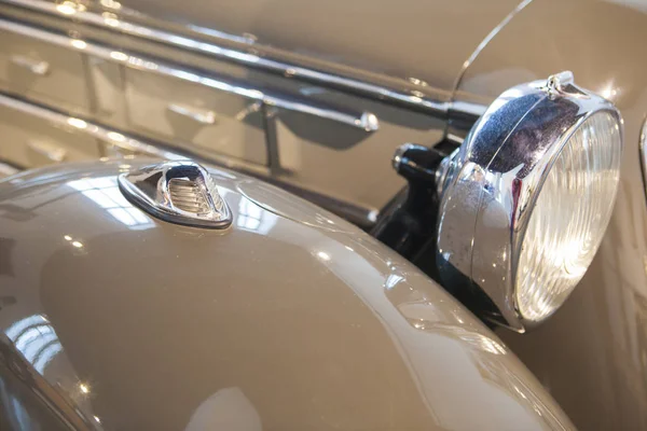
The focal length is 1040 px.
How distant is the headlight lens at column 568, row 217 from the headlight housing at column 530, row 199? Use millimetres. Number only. 92
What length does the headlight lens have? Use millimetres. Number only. 225
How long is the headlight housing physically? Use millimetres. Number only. 259
